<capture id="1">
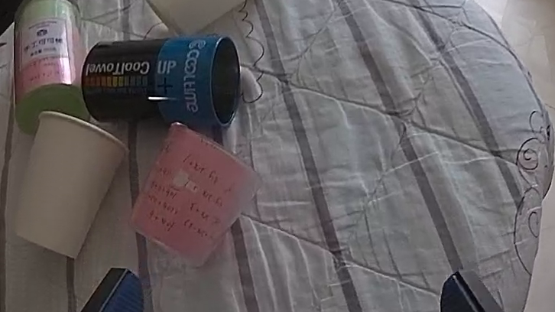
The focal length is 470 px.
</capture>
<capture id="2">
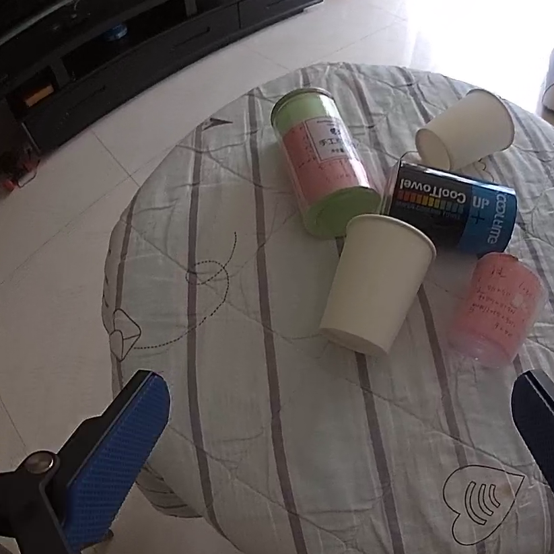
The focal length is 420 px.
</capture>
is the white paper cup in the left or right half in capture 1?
left
